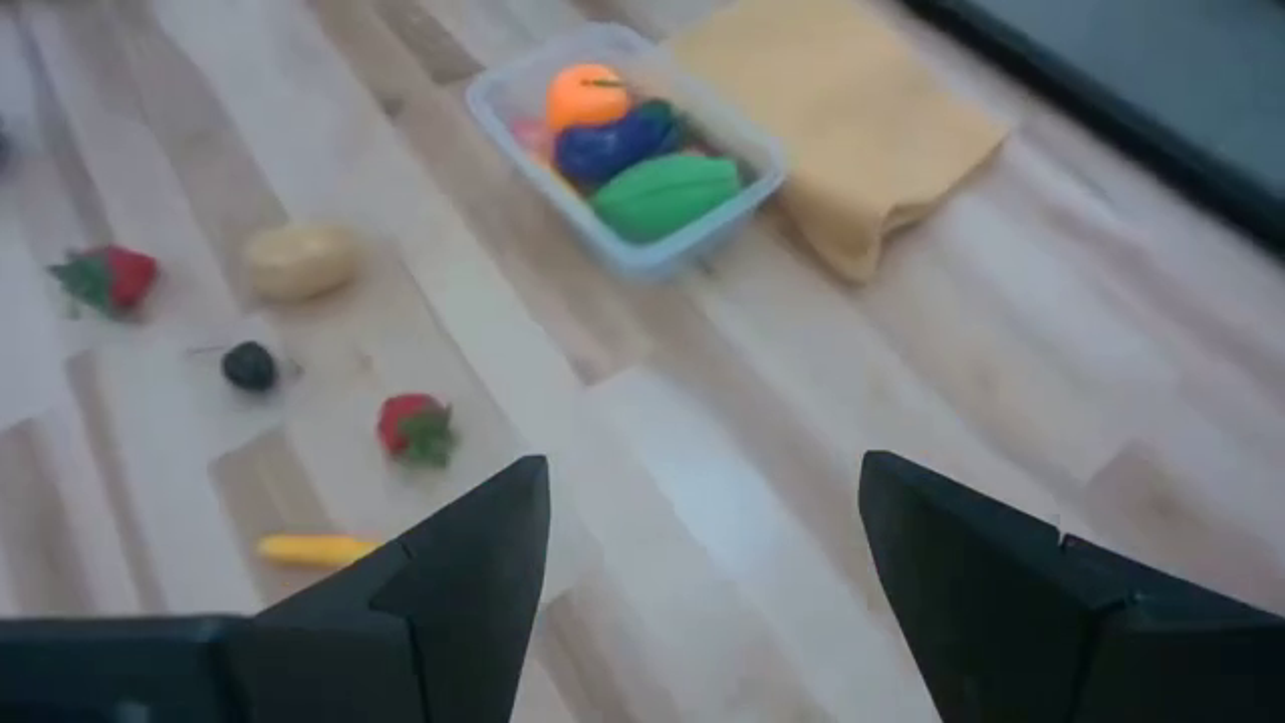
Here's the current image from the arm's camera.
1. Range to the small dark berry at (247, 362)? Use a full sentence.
The depth of the small dark berry at (247, 362) is 327mm.
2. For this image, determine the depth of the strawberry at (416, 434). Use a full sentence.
From the viewpoint of this photo, the strawberry at (416, 434) is 306mm away.
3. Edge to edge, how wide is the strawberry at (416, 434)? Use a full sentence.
From the image, the width of the strawberry at (416, 434) is estimated at 37mm.
